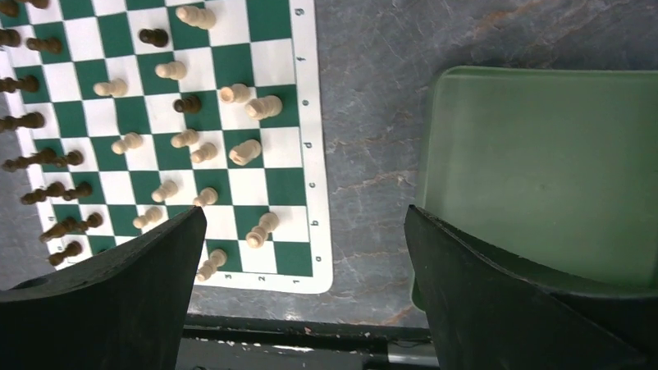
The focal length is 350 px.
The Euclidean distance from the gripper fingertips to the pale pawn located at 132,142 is 258 millimetres.
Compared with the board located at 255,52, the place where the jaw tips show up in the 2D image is lower.
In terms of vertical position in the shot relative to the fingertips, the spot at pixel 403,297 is further down.
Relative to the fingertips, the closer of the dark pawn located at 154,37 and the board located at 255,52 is the board.
